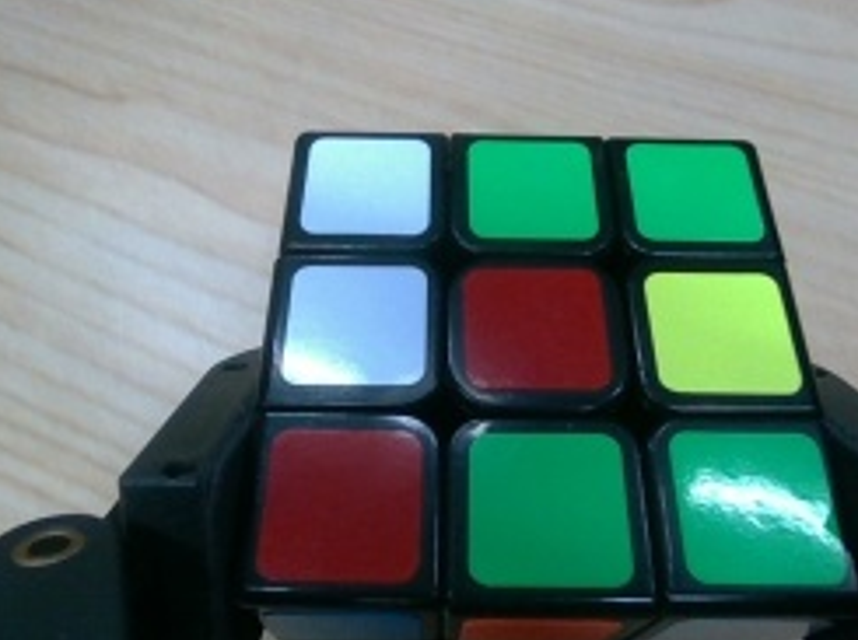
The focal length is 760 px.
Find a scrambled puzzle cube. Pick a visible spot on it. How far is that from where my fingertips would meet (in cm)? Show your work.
Where the fingertips would meet: pixel (496, 411), depth ≈ 11.2 cm
Scrambled puzzle cube: pixel (544, 512), depth ≈ 6.3 cm
Forward = object depth - fingertip depth = 6.3 - 11.2 = -4.9 cm
Right of the fingertips ≈ 0.0 cm
Down from the fingertips ≈ 0.5 cm
Straight-line distance = √(forward² + right² + down²) = √((-4.9)² + 0.0² + 0.5²) = 4.9 cm
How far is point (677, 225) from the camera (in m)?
0.075
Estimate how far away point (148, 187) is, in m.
0.158
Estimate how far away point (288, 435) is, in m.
0.066
